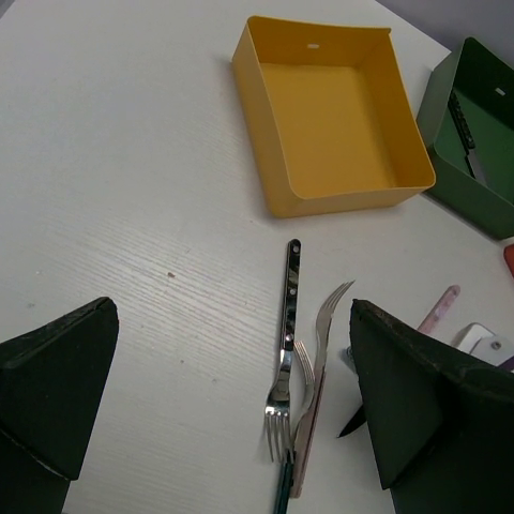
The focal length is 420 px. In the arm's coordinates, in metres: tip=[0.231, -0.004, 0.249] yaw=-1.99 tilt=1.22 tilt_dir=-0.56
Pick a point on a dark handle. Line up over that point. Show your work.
Dark handle: at (293, 245)
Where the gripper would land: (141, 358)
Error right in the picture ≈ 0.146 m
Error up in the picture ≈ 0.120 m
Picture right, in the arm's axes = (cos(yaw), sin(yaw)) = (cos(-1.99), sin(-1.99)) = (-0.407, -0.913)
Picture up, in the arm's axes = (-sin(yaw), cos(yaw)) = (0.913, -0.407)
Move = error right * picture right + error up * picture up = 0.146 * (-0.407, -0.913) + 0.120 * (0.913, -0.407) = (0.050, -0.182) m
Goal = tip + move = (0.231, -0.004) + (0.050, -0.182) = (0.281, -0.186) m
Length of the move = sqrt(0.050^2 + (-0.182)^2) = 0.189 m
Lined up to begin with (within 0.02 m)? 0.189 >= 0.02, so no
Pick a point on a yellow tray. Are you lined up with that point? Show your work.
Yellow tray: at (336, 139)
Where the gripper would land: (141, 358)
Error right in the picture ≈ 0.205 m
Error up in the picture ≈ 0.261 m
Picture right, in the arm's axes = (cos(yaw), sin(yaw)) = (cos(-1.99), sin(-1.99)) = (-0.407, -0.913)
Picture up, in the arm's axes = (-sin(yaw), cos(yaw)) = (0.913, -0.407)
Move = error right * picture right + error up * picture up = 0.205 * (-0.407, -0.913) + 0.261 * (0.913, -0.407) = (0.155, -0.293) m
Goal = tip + move = (0.231, -0.004) + (0.155, -0.293) = (0.386, -0.297) m
Length of the move = sqrt(0.155^2 + (-0.293)^2) = 0.331 m
Lined up (within 0.02 m)? 0.331 >= 0.02, so no
